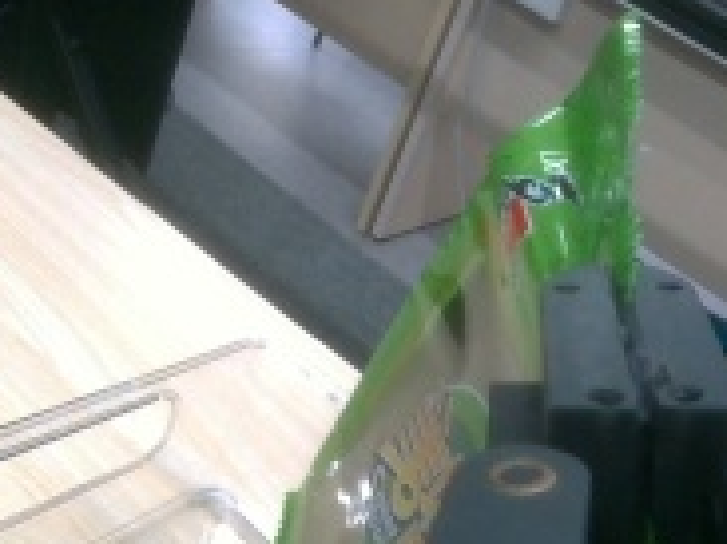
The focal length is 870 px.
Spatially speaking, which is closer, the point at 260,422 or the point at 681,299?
the point at 681,299

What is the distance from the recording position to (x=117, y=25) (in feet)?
4.76

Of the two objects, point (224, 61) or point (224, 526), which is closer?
point (224, 526)

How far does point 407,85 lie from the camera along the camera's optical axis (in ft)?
5.44

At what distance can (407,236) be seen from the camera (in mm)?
1864

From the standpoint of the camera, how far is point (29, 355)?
1.296 feet

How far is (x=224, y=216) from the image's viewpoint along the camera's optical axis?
171.6cm

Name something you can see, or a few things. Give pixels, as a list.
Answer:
- packet [486,339]

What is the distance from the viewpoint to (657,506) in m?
0.08

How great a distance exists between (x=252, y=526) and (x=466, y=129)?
4.417ft

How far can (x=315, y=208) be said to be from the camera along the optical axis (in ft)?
6.07

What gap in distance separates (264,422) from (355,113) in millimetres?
1996

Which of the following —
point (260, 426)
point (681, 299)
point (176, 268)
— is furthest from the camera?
point (176, 268)

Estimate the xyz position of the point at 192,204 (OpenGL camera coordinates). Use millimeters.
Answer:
(-309, 127, -1715)

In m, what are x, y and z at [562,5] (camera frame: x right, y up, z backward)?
(0.335, 0.450, -1.428)

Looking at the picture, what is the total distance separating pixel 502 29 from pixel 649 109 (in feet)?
1.00

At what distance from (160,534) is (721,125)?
1226 mm

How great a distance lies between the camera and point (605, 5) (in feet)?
4.54
